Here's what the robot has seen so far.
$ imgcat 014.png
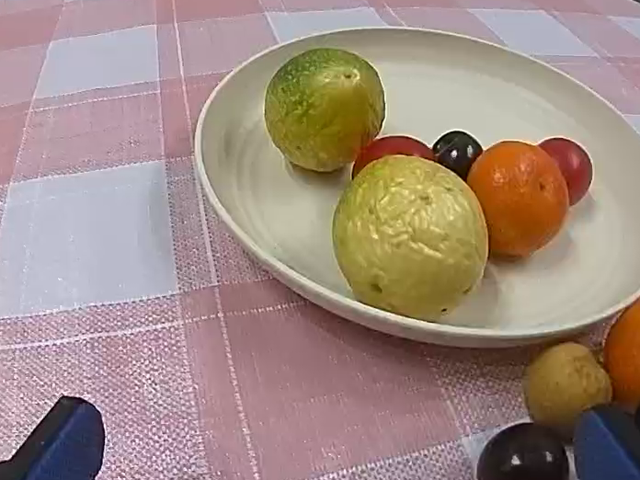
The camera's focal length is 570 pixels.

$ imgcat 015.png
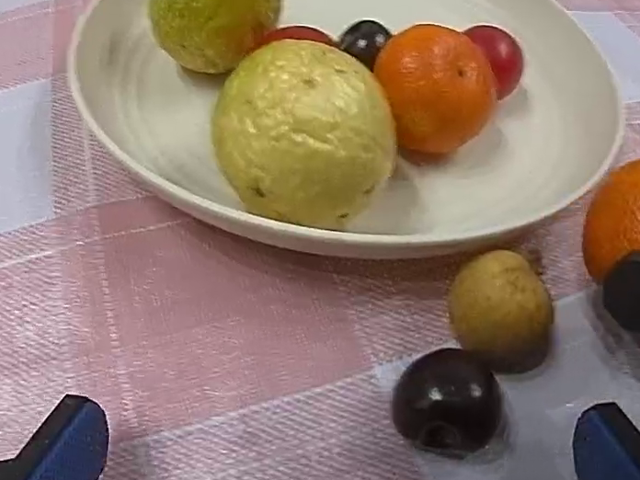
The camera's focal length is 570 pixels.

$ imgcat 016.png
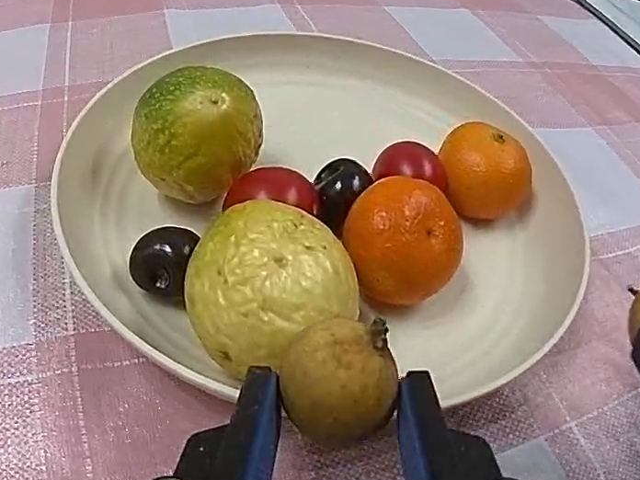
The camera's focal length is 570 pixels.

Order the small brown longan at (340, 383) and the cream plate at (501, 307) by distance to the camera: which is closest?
the small brown longan
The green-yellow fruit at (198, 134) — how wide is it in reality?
4.6 centimetres
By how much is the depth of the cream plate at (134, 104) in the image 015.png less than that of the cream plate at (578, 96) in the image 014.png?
8.1 centimetres
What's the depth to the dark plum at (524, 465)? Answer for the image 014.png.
13.2 centimetres
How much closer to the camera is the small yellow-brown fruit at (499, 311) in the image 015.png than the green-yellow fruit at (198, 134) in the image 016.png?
4.5 centimetres
